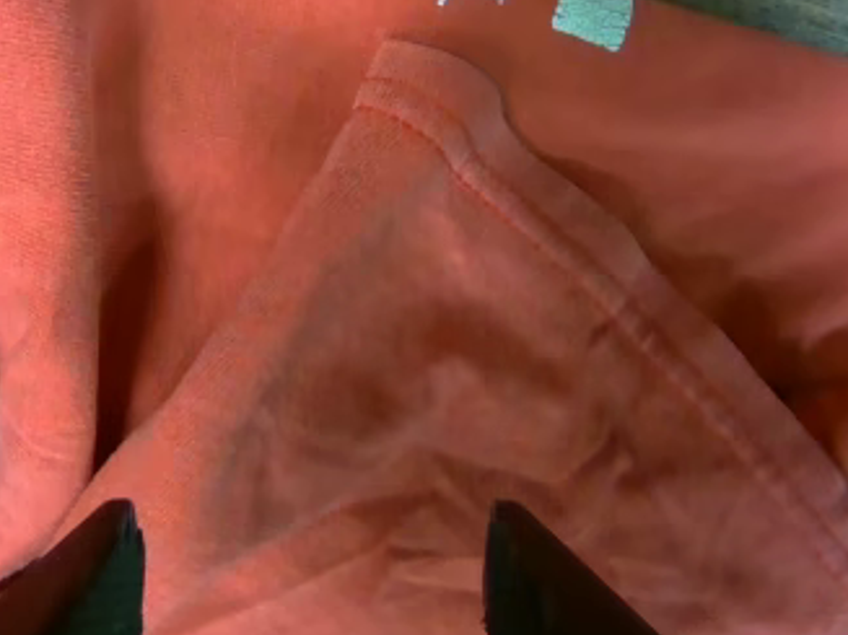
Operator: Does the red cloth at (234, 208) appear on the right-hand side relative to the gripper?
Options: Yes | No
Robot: No
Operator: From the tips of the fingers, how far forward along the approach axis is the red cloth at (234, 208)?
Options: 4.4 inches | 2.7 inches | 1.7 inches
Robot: 2.7 inches
